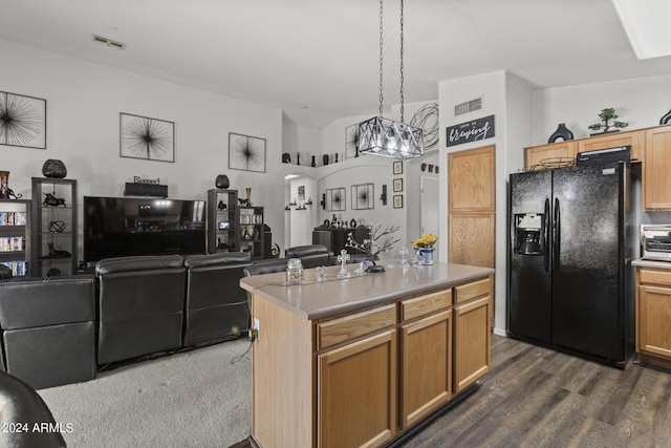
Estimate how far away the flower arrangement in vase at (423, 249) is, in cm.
273.6
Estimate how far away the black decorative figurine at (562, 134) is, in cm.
384.0
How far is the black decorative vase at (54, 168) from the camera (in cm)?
455.9
